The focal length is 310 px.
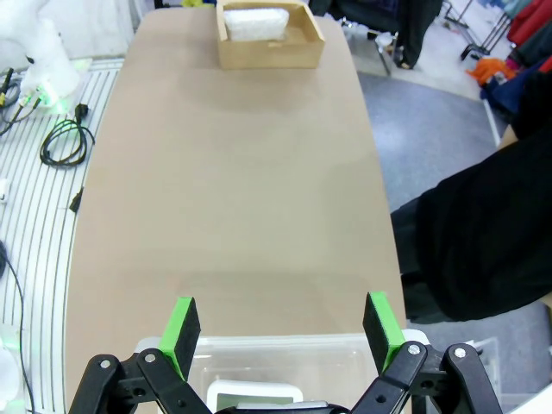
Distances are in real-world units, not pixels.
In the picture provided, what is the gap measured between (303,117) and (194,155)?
0.812ft

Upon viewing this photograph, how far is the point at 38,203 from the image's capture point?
0.62 meters

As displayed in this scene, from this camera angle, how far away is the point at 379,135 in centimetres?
188.0

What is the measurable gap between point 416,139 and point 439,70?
1046 mm

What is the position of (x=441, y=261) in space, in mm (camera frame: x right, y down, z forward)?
(369, 108, 636)

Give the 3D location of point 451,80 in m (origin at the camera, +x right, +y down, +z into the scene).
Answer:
(1.576, -1.199, 2.356)

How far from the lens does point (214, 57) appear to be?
70.0 cm

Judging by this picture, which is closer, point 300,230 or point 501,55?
point 300,230

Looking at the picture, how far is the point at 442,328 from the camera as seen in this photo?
1.46 meters

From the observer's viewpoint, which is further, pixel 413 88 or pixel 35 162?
pixel 413 88

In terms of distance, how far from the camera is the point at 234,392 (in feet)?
1.27

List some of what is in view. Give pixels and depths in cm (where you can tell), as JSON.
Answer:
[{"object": "box", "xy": [268, 39]}, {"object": "tub", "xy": [285, 363], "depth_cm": 46.8}]

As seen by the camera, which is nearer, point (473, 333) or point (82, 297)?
point (82, 297)

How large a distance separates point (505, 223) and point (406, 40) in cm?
206.8

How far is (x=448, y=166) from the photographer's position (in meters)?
1.92

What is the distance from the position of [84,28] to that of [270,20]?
157.8 cm

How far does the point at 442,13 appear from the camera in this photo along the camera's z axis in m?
2.89

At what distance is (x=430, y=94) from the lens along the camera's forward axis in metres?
2.19
